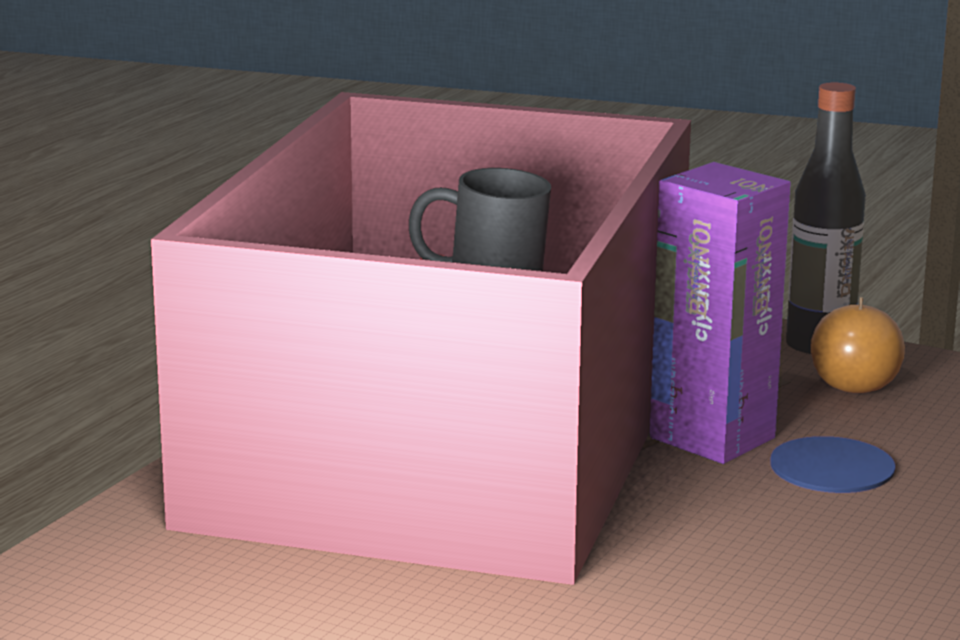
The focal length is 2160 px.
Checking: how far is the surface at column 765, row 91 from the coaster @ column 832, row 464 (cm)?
374
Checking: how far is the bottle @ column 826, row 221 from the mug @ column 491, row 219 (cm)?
37
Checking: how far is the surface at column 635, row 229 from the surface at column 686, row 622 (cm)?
30
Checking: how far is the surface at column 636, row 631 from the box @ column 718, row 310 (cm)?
30
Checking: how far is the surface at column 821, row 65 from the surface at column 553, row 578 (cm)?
393
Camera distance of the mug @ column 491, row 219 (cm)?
159
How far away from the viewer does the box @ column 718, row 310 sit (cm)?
162
